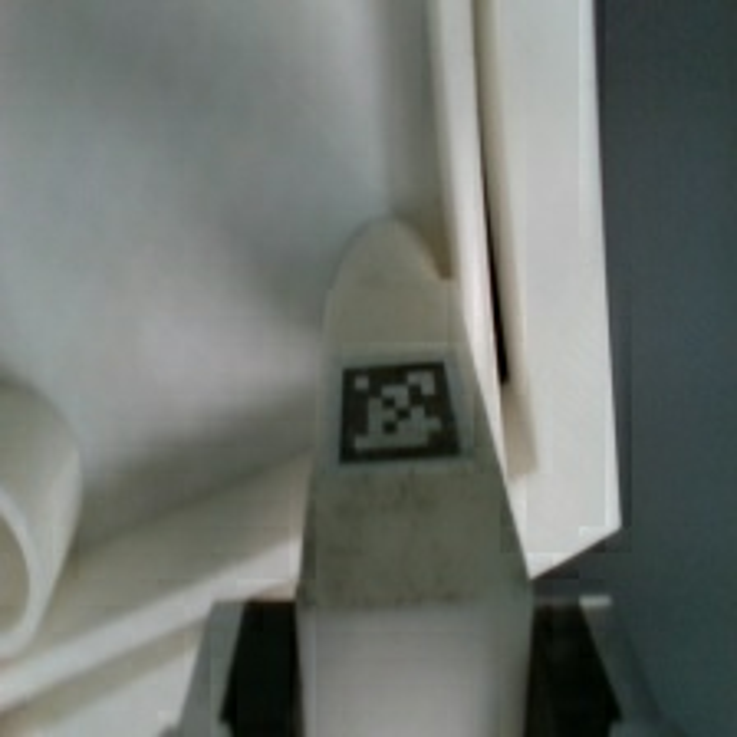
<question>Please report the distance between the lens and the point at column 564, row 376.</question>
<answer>Depth: 5 in.</answer>
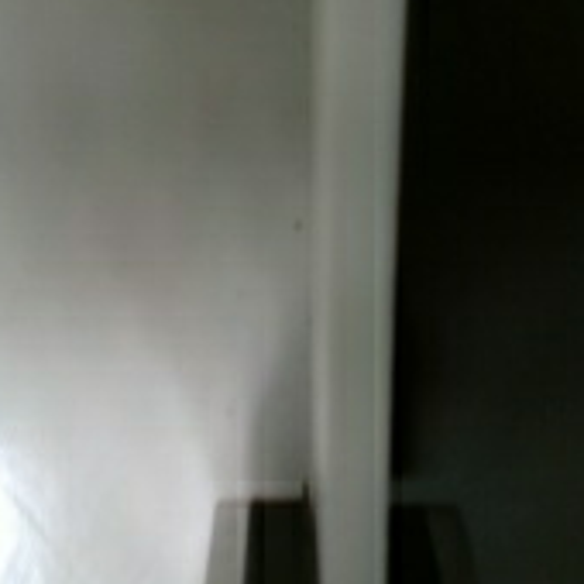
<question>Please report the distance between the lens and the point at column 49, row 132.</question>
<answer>Depth: 3 in.</answer>
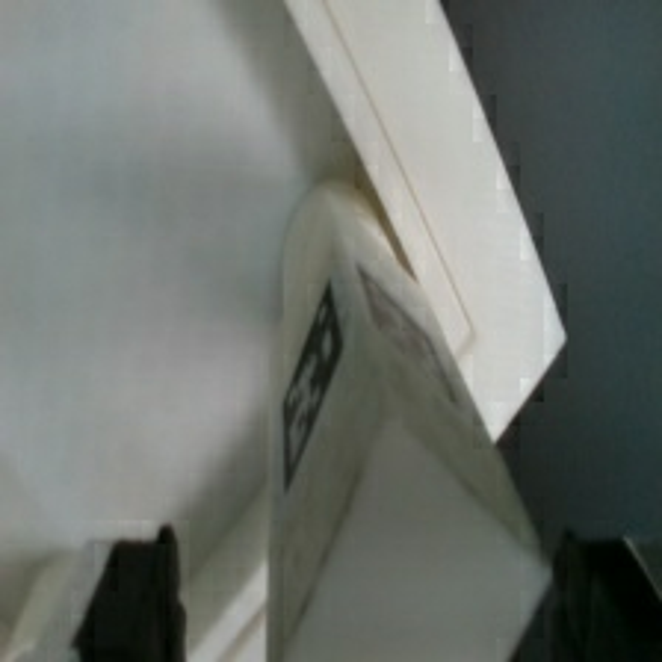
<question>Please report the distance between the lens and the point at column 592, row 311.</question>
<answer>Depth: 7 in.</answer>
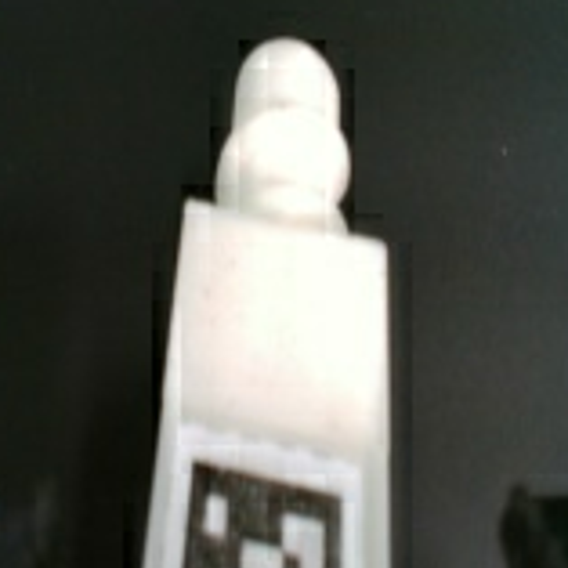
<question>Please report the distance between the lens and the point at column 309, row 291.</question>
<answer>Depth: 3 in.</answer>
